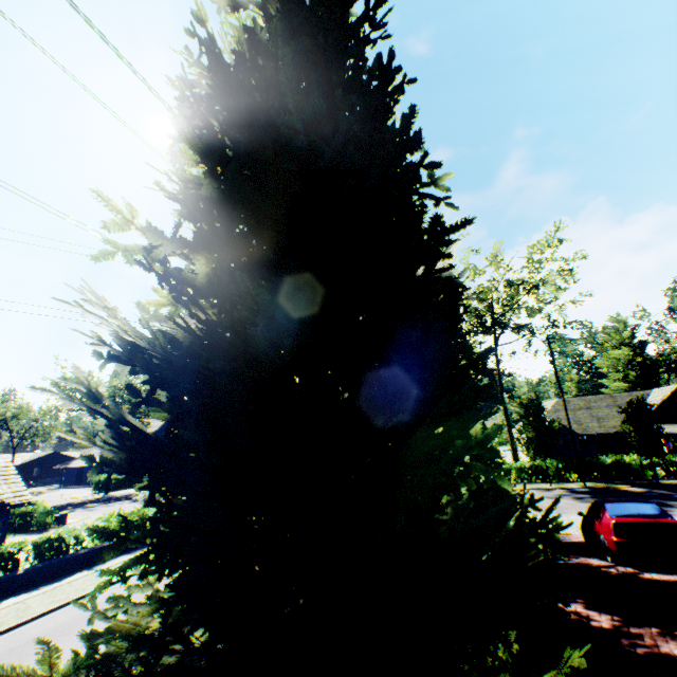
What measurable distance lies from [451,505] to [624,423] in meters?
32.9

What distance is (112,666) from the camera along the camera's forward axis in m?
1.73

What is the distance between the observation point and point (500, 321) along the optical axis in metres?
31.4

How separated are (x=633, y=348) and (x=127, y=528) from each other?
87.7 meters

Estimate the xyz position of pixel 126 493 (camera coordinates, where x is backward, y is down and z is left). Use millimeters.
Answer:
(-44750, 20487, 28039)

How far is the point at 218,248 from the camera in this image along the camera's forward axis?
217 centimetres

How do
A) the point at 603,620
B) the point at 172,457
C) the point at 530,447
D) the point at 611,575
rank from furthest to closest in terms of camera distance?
the point at 530,447 → the point at 611,575 → the point at 603,620 → the point at 172,457

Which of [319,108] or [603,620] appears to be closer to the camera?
[319,108]

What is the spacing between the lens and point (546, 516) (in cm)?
199

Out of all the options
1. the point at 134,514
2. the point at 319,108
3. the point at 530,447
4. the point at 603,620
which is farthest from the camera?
the point at 530,447

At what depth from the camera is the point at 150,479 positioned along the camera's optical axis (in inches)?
71.2

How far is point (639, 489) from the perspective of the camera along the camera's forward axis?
2436cm

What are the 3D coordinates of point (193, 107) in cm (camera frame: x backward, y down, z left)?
(-249, -170, 107)

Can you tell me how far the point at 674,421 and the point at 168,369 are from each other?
4971 centimetres

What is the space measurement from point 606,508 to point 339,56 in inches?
521

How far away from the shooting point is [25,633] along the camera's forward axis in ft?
35.2

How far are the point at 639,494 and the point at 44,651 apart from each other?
3150cm

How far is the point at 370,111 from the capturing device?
157 centimetres

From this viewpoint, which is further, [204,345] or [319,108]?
[204,345]

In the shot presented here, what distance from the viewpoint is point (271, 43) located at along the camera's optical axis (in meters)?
2.59

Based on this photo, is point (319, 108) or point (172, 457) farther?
point (172, 457)

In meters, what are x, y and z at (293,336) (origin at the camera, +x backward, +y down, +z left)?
(-1.55, -0.01, 0.21)

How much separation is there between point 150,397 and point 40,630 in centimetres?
1482
